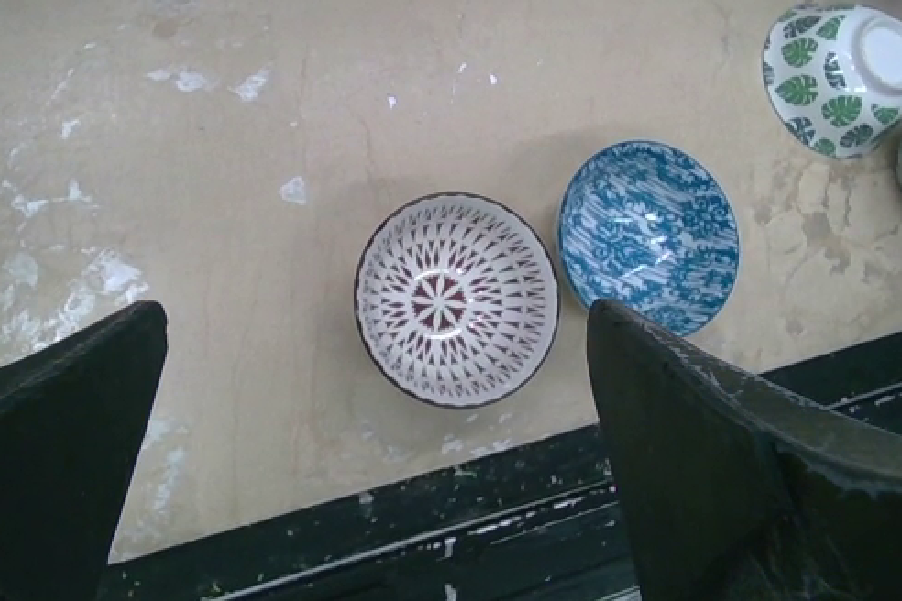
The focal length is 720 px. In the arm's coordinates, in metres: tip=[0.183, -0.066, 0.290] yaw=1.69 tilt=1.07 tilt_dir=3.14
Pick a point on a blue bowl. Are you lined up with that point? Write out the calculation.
Blue bowl: pixel (648, 235)
Where the gripper would land if lowered vertically: (290, 344)
Offset right in the picture ≈ 0.228 m
Offset up in the picture ≈ 0.070 m
Picture right, in the arm's axes = (cos(yaw), sin(yaw)) = (cos(1.69), sin(1.69)) = (-0.119, 0.993)
Picture up, in the arm's axes = (-sin(yaw), cos(yaw)) = (-0.993, -0.119)
Move = offset right × picture right + offset up × picture up = 0.228 × (-0.119, 0.993) + 0.070 × (-0.993, -0.119) = (-0.097, 0.218) m
Goal = tip + move = (0.183, -0.066) + (-0.097, 0.218) = (0.086, 0.152) m
Length of the move = √((-0.097)² + 0.218²) = 0.239 m
Lined up (within 0.02 m)? 0.239 ≥ 0.02, so no
